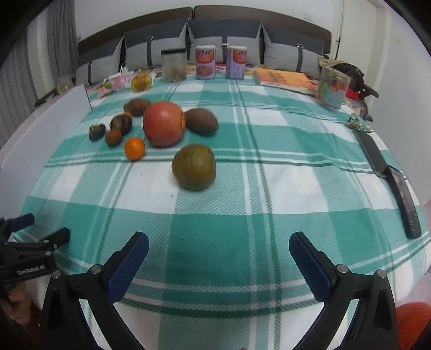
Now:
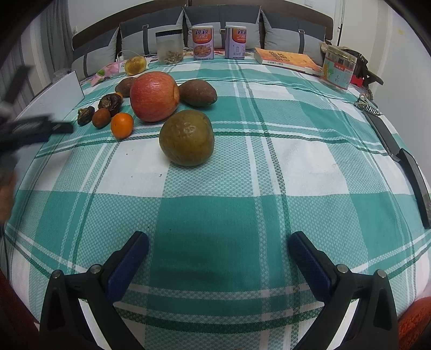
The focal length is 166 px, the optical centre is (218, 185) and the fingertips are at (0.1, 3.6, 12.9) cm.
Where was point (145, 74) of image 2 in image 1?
[156, 103]
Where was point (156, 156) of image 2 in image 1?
[167, 179]
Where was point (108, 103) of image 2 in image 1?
[120, 123]
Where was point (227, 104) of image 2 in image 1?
[227, 130]
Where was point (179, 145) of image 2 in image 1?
[188, 174]
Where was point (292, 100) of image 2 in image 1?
[285, 126]
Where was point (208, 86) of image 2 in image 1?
[211, 115]
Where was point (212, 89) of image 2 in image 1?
[214, 119]
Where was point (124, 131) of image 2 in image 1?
[137, 154]
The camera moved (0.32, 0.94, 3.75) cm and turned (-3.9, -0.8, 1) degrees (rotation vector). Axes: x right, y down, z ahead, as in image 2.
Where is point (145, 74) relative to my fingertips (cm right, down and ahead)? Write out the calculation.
In image 1: (156, 103)
Lens distortion: too large to triangulate
Depth ≈ 15.4 cm
Right of the camera ≈ -8.8 cm
Down from the camera ≈ -13.3 cm
Offset = (right, down, depth) − fingertips = (-8.8, -13.3, 15.4) − (0.1, 3.6, 12.9) = (-8.9, -16.9, 2.5) cm
Between the fingers? no
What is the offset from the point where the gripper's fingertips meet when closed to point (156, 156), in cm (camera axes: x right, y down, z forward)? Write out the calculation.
In image 1: (167, 179)
Lens distortion: too large to triangulate
Depth ≈ 15.7 cm
Right of the camera ≈ -6.2 cm
Down from the camera ≈ -2.9 cm
Offset = (right, down, depth) − fingertips = (-6.2, -2.9, 15.7) − (0.1, 3.6, 12.9) = (-6.3, -6.5, 2.8) cm
Between the fingers? no
